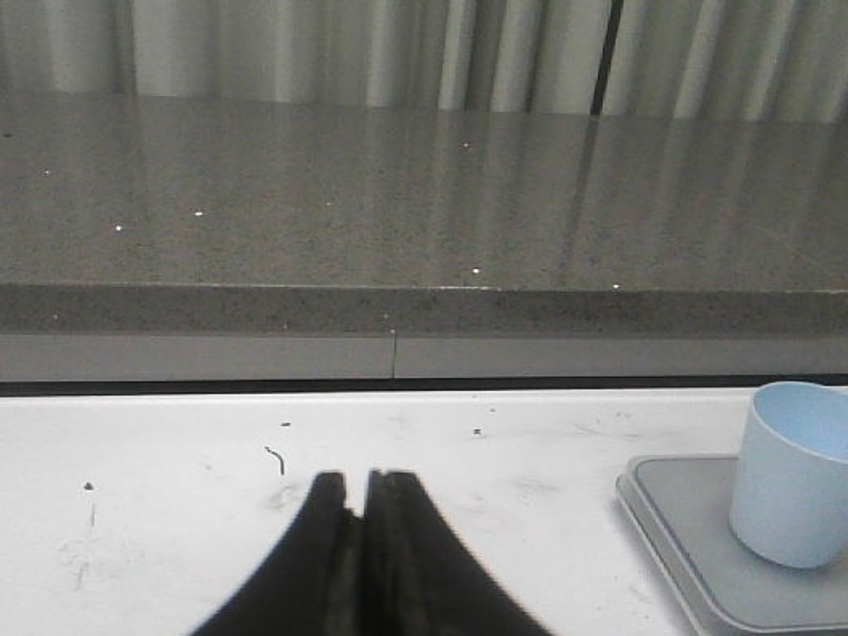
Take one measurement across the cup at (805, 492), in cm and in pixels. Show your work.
Actual span ≈ 10.1 cm
Endpoints: (791, 566), (826, 389)
Span in pixels = √((826 − 791)² + (566 − 389)²) = 180 px
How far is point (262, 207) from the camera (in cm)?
72.6
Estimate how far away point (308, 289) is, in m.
0.59
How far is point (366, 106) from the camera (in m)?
1.07
